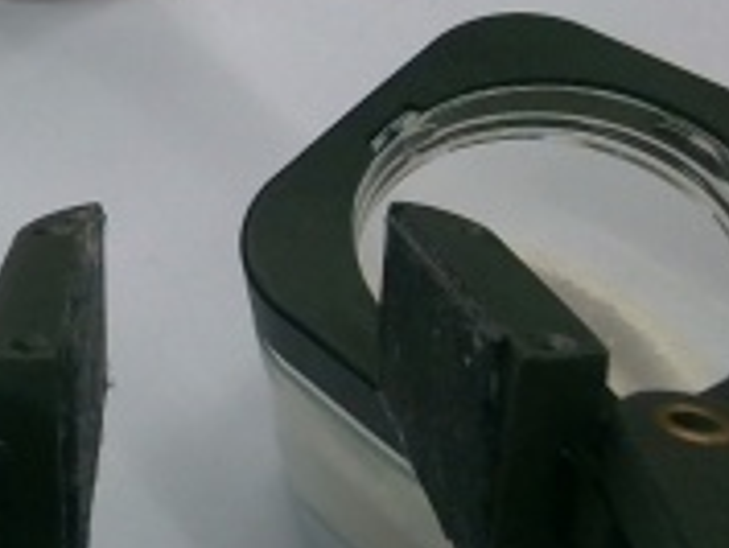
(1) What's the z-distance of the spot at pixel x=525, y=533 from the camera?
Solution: 8.2 cm
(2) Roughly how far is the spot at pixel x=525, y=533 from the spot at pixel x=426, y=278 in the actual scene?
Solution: 2.6 cm
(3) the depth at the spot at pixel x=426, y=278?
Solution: 9.4 cm
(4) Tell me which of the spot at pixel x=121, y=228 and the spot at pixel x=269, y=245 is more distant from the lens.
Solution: the spot at pixel x=121, y=228
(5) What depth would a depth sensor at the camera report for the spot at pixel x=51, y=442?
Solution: 7.1 cm
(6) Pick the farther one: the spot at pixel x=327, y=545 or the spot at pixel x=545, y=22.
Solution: the spot at pixel x=327, y=545
